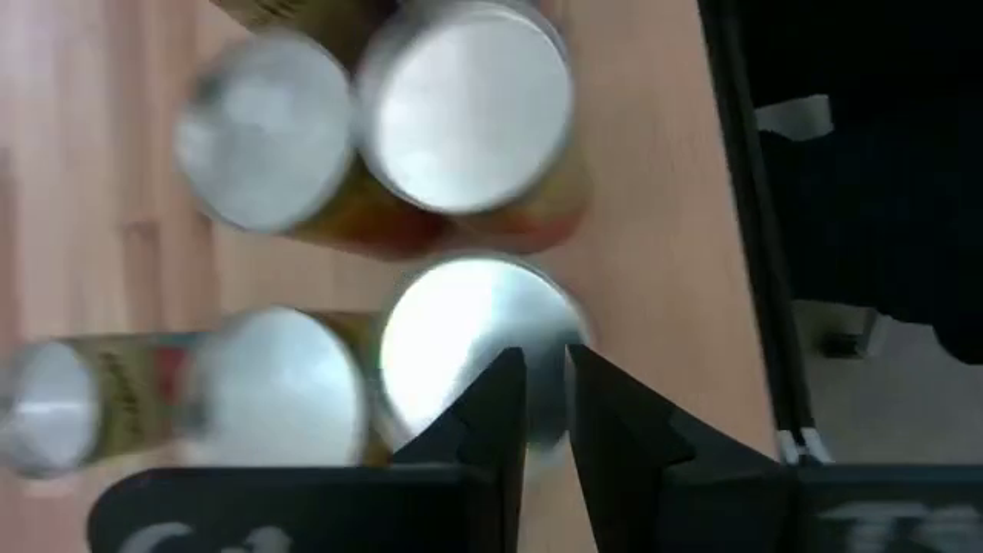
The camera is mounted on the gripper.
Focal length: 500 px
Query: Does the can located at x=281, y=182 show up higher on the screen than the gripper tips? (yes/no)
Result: yes
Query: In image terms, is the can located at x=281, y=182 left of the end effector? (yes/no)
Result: yes
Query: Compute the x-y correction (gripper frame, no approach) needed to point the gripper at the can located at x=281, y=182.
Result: 0.077 metres to the left and 0.032 metres up
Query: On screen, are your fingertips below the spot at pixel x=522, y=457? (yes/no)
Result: no
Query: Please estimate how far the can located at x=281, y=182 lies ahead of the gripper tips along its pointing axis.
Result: 0.058 metres
